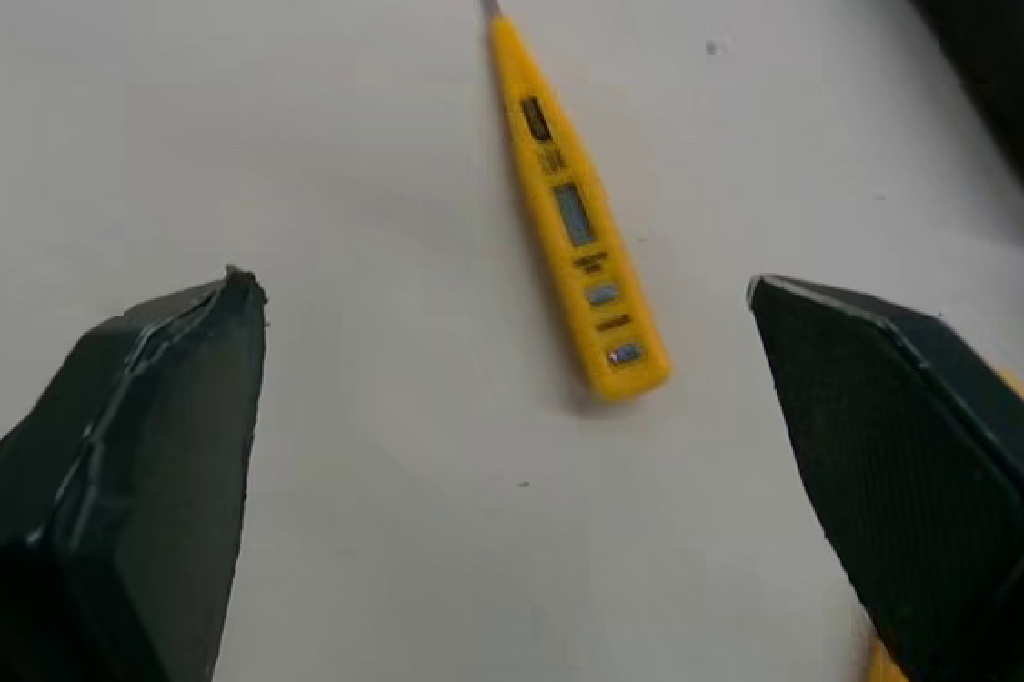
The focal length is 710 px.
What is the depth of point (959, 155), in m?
0.182
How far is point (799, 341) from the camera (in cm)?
8.8
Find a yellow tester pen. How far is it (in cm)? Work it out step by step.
Position in the image: (612, 324)
Edges: (527, 200), (595, 174)
Size in pixels = sqrt((595 - 527)^2 + (200 - 174)^2) = 73 px
Physical size: about 1.7 cm
Distance = focal length * physical size / size in pixels = 710 * 1.7 / 73 = 16.5 cm
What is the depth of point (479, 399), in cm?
14.9
